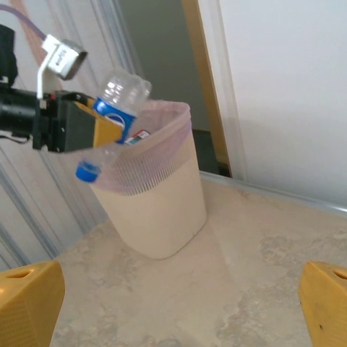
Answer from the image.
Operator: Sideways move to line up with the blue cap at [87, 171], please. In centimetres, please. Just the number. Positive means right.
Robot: -14.3
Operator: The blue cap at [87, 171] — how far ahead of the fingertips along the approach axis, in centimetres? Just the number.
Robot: 31.1
